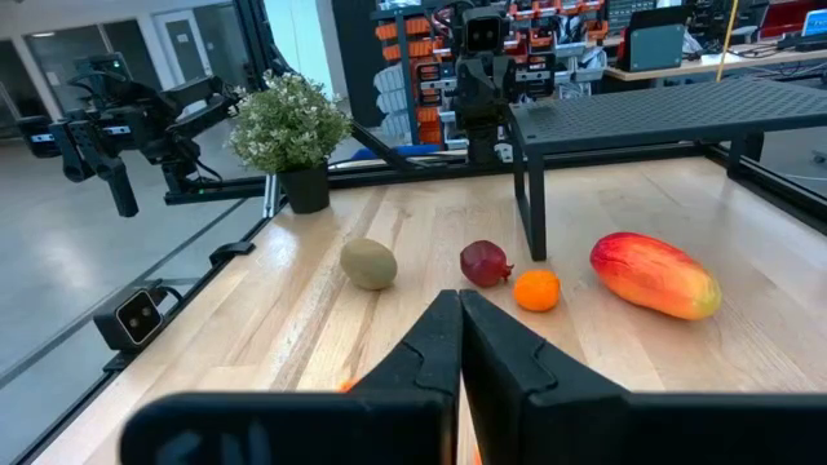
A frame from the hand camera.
- fingertip plane to the brown-green oval fruit at (366, 258) (centimetres): 31.2
- sideways alignment to the elongated red-orange fruit at (650, 273) (centimetres): 18.8 right
- fingertip-to-brown-green oval fruit at (366, 258) lateral offset (centimetres): 6.3 left
- the elongated red-orange fruit at (650, 273) axial distance ahead of gripper (centimetres): 22.2
